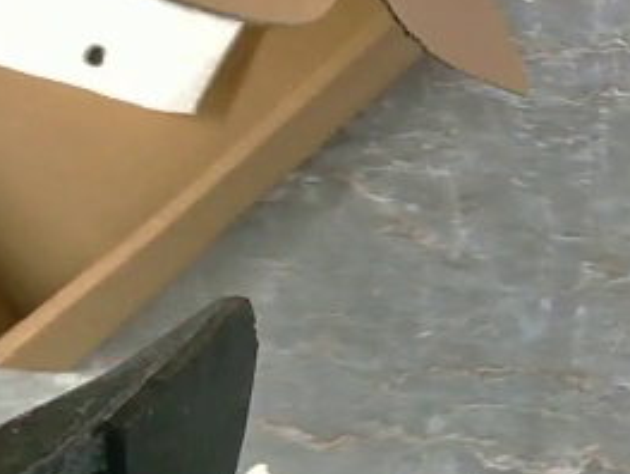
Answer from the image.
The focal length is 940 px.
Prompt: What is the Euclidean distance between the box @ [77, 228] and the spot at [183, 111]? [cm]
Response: approximately 5.4 cm

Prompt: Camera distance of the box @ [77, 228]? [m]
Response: approximately 0.341 m

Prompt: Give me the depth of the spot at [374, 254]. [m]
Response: approximately 0.330 m

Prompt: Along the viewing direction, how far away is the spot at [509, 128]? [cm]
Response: approximately 33.3 cm

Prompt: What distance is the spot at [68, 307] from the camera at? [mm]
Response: approximately 278 mm

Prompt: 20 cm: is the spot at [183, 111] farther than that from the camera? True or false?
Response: true

